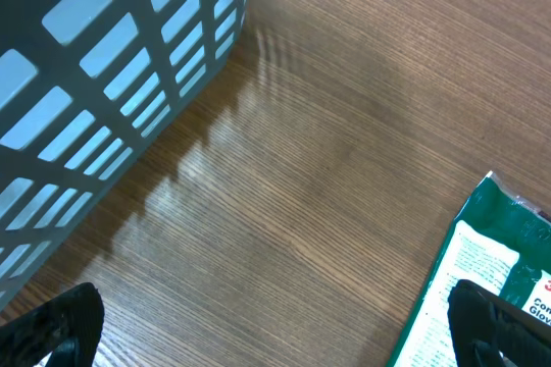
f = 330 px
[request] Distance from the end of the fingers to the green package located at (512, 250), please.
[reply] 24.6 centimeters away.
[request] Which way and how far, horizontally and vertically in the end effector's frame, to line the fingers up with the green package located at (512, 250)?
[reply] The gripper should go 18.4 centimeters to the right and 8.7 centimeters down.
